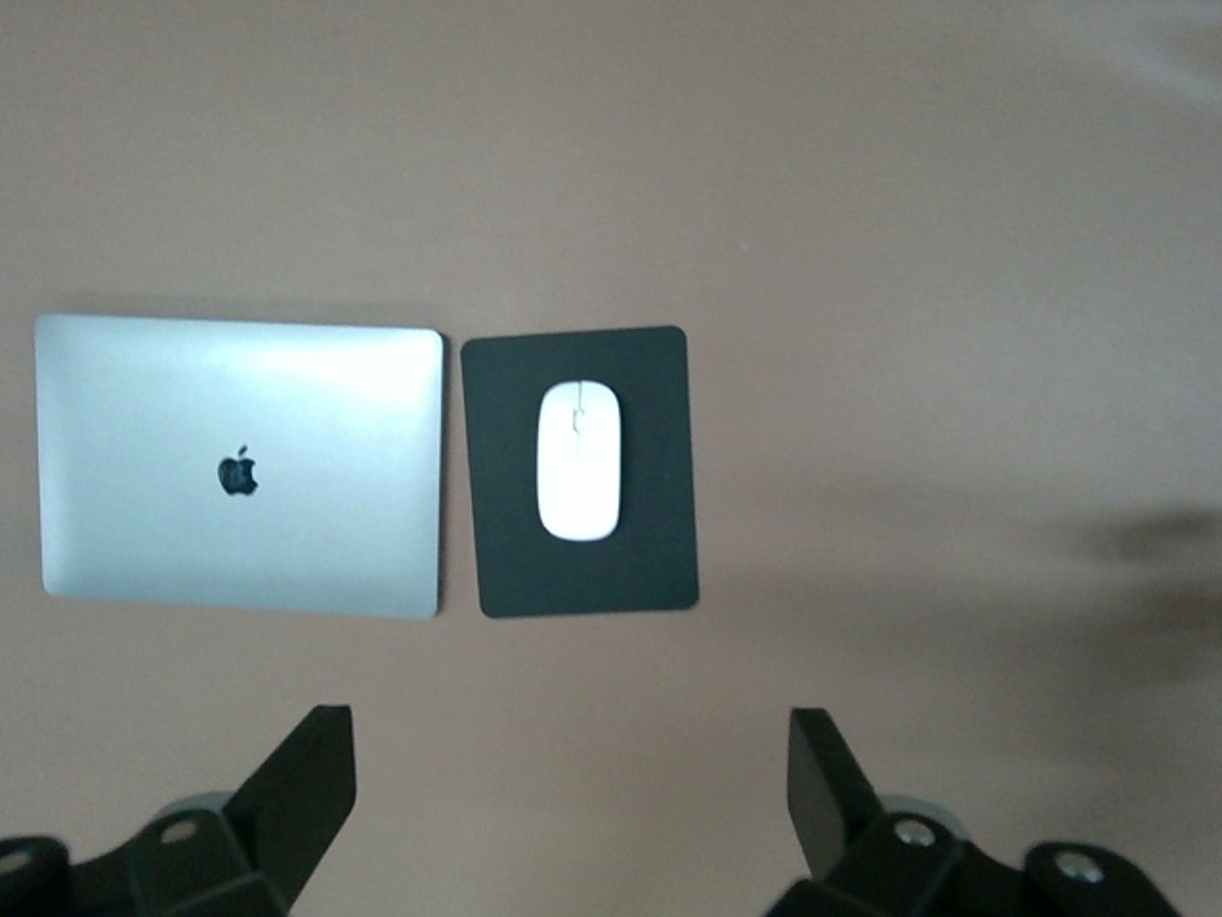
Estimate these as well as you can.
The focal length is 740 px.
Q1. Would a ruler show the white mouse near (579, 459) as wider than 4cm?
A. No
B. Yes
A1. B.

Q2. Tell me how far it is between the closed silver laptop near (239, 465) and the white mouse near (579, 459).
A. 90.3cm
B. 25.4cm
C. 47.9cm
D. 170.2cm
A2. B.

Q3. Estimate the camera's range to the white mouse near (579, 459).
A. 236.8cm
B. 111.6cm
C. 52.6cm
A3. C.

